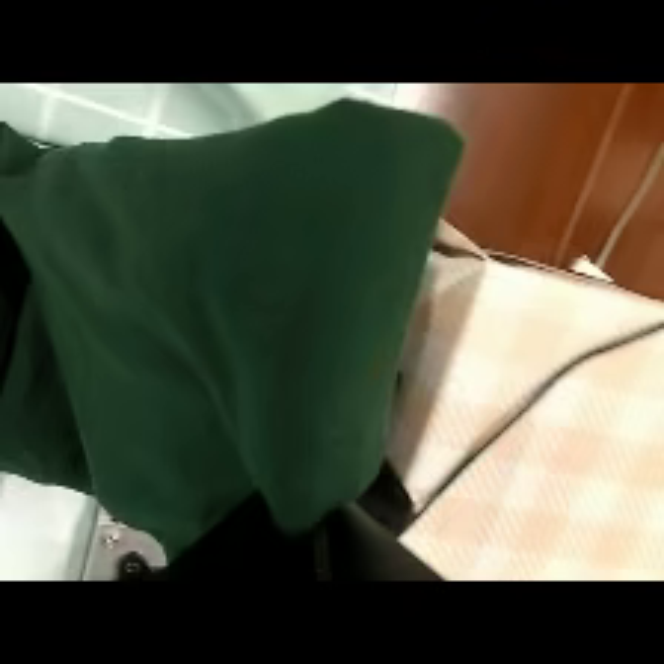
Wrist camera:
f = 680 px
[request] The spot at pixel (123, 108) and the spot at pixel (520, 555): which one is nearer to the camera? Answer in a sentence.
[reply] That would be the spot at pixel (123, 108).
[request] How far would I have to move to get from the spot at pixel (472, 487) to the spot at pixel (123, 108) in a straight line? Tell me briefly.
[reply] About 29.8cm apart.
[request] Quick one: depth of the spot at pixel (478, 540)? Tell me briefly.
[reply] Approximately 42.3cm.
